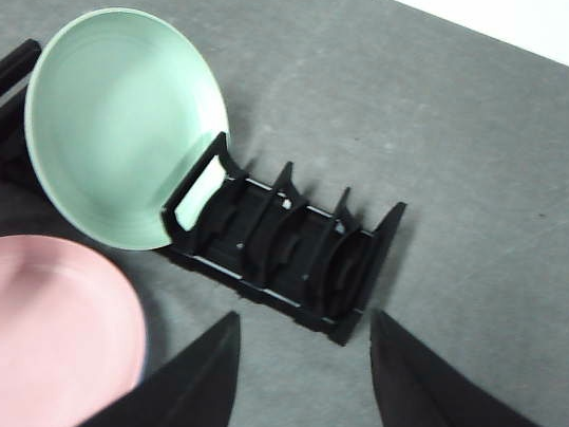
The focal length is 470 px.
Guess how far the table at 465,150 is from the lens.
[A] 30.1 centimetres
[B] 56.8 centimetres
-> B
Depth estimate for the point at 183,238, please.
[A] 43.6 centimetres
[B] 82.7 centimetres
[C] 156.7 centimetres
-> A
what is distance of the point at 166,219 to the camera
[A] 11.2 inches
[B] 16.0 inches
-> B
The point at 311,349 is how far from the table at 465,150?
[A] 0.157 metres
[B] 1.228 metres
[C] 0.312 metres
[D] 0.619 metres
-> C
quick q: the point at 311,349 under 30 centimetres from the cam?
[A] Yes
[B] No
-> B
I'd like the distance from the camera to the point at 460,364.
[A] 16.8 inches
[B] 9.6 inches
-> A
